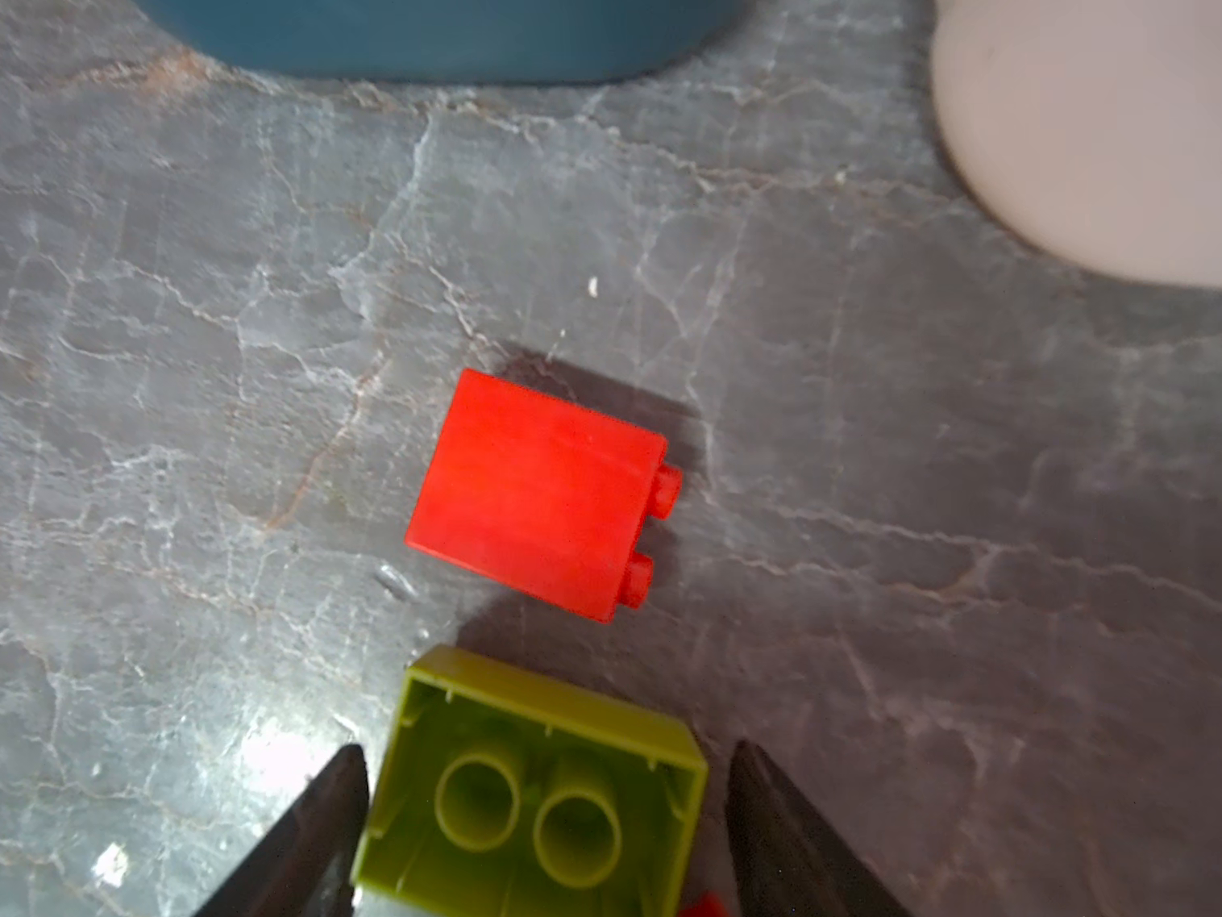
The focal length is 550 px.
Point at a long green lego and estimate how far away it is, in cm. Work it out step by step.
Location: (542, 784)
Edge pixels: (383, 764), (686, 862)
Apparent span = √((686 - 383)² + (862 - 764)²) = 318 px
True span ≈ 4.8 cm
Distance = focal length · true span / apparent span = 550 · 4.8 / 318 = 8.3 cm
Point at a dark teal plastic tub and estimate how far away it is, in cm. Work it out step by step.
Location: (466, 42)
Edge pixels: (184, 41), (702, 41)
Apparent span = 702 - 184 = 518 px
True span ≈ 10.3 cm
Distance = focal length · true span / apparent span = 550 · 10.3 / 518 = 10.9 cm
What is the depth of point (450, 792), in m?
0.087
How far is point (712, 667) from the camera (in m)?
0.104
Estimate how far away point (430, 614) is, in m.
0.109
